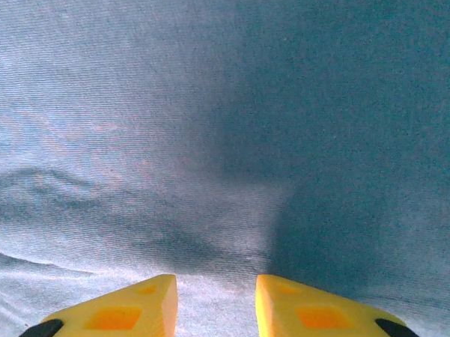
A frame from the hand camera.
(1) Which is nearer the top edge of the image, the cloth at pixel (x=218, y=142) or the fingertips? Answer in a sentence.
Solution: The cloth at pixel (x=218, y=142) is closer to the top edge than the fingertips.
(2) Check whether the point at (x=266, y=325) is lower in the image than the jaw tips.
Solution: Yes.
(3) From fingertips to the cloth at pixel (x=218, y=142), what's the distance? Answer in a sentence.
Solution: Distance is 4.6 cm.
